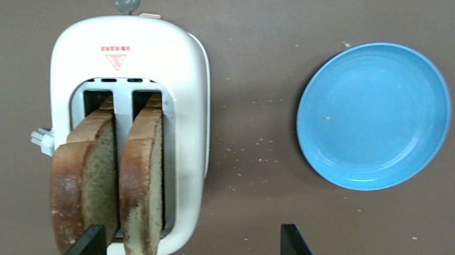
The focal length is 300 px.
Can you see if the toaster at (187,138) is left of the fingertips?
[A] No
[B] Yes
B
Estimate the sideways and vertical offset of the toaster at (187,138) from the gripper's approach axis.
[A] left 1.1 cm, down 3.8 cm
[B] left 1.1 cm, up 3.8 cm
B
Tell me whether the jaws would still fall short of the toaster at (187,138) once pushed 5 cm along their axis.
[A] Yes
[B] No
A
